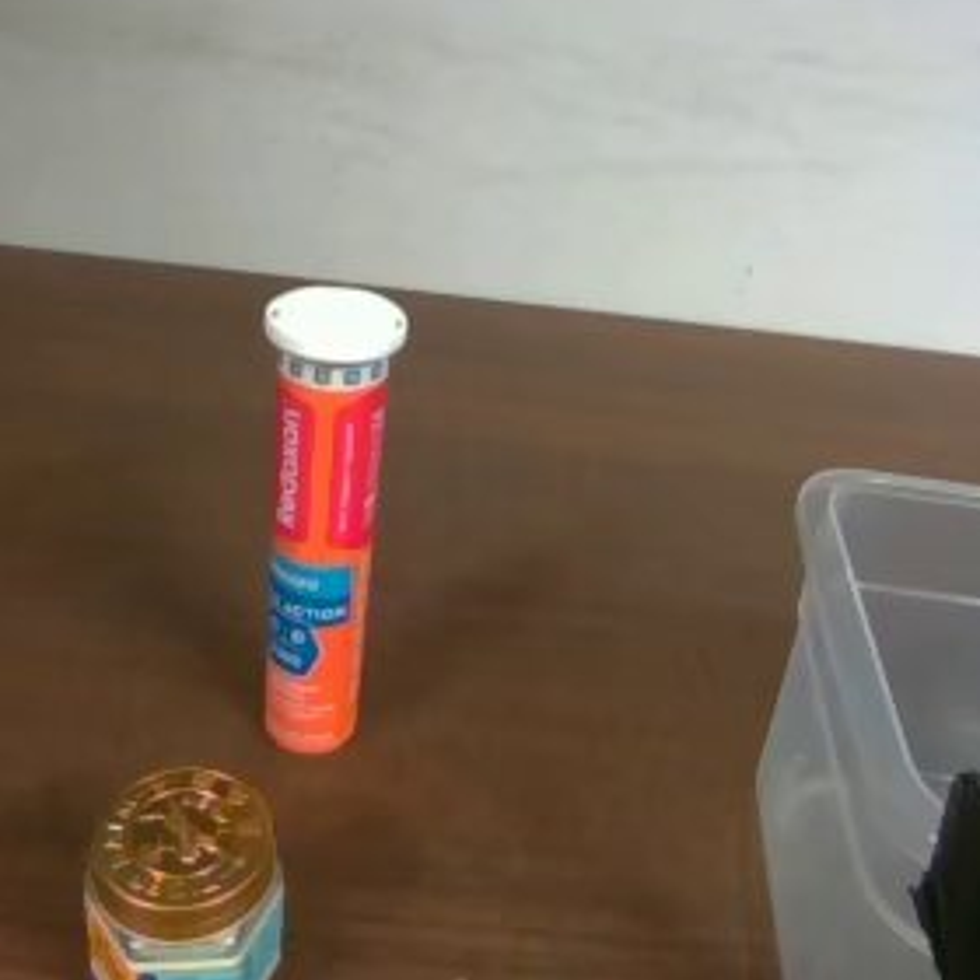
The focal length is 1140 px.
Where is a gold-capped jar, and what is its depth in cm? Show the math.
Location: (183, 862)
Opposite edges: (85, 903), (281, 903)
Apparent size = 281 - 85 = 196 px
True size ~ 4.1 cm
Depth = focal length * true size / apparent size = 1140 * 4.1 / 196 = 23.8 cm
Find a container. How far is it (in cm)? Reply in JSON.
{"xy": [330, 327], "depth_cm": 27.7}
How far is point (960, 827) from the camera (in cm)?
9.1
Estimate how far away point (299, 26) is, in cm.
57.3
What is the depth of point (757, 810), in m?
0.33
